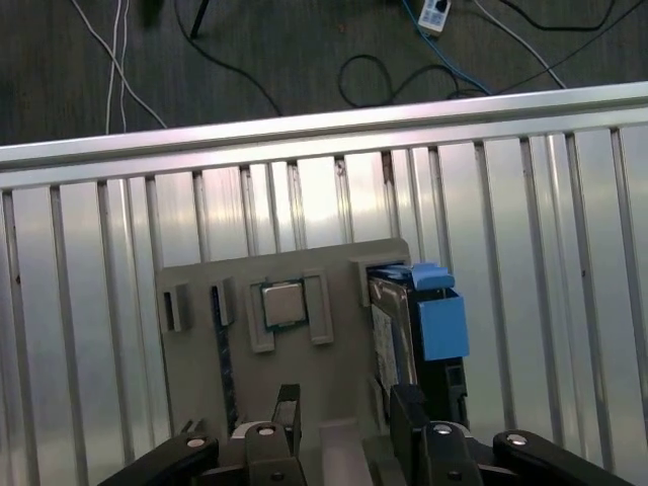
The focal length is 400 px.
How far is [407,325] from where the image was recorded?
0.609 ft

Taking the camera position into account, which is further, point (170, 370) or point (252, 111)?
point (252, 111)

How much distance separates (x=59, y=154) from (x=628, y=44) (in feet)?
5.110

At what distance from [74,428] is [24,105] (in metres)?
1.225

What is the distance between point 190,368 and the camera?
0.326 metres

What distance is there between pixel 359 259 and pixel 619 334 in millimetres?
236

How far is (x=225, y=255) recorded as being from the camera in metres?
0.336

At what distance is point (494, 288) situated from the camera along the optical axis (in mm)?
342

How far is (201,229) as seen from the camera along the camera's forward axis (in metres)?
0.340

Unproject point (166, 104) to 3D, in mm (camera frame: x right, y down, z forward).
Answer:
(-459, -423, 1183)

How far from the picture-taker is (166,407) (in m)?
0.332

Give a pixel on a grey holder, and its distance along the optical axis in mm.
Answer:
(203, 366), 324 mm

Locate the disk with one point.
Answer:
(382, 335)

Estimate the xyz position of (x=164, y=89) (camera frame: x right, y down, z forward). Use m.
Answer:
(-0.465, -0.468, 1.183)

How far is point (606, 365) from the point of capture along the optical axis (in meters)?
0.338

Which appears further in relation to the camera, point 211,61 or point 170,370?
point 211,61

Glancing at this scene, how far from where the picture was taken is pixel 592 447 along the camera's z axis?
335 millimetres

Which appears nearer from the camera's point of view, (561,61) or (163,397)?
(163,397)

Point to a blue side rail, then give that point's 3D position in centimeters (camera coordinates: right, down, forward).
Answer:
(440, 324), at (5.3, 3.4, 17.7)

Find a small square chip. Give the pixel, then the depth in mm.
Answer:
(285,305), 317 mm

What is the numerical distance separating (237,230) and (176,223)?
2.02 inches
